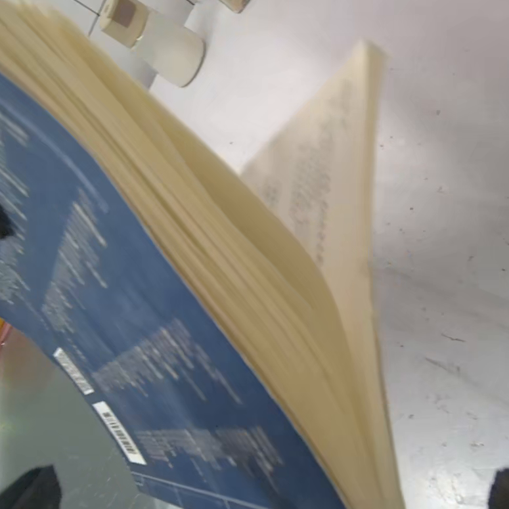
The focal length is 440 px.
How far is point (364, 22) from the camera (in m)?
0.349
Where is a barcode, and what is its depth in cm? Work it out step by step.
Location: (115, 428)
Endpoints: (98, 402), (139, 463)
Size in the image = √((139 - 98)² + (463 - 402)²) = 73 px
Physical size ≈ 3.0 cm
Distance from the camera = focal length × physical size / size in the image = 440 × 3.0 / 73 = 18.1 cm
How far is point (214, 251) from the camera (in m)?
0.086
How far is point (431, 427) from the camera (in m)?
0.231
